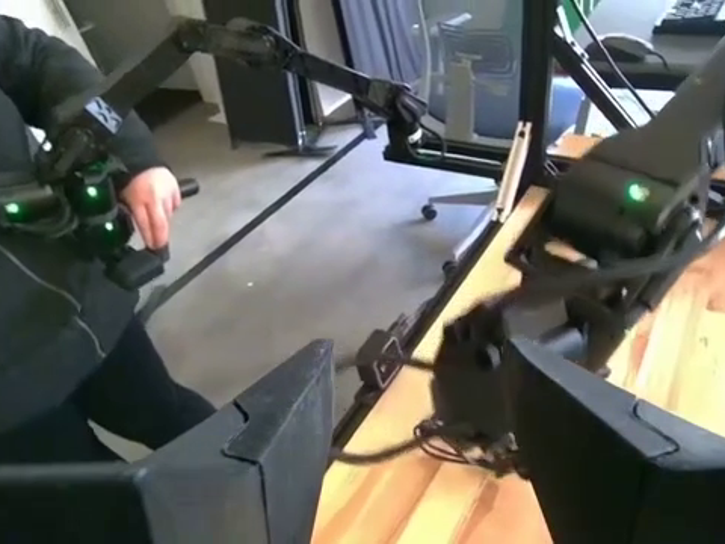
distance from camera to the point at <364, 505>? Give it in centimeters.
The point at <364, 505> sits about 45.5 cm away.
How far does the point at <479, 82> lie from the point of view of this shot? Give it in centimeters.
Roughly 152.0 cm.
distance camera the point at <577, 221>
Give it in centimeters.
Close to 28.7 cm.
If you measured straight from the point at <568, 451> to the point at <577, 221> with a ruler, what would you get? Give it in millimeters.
About 239 mm.
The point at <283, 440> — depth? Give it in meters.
I'd estimate 0.067 m.
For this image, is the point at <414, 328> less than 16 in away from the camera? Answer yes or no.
no
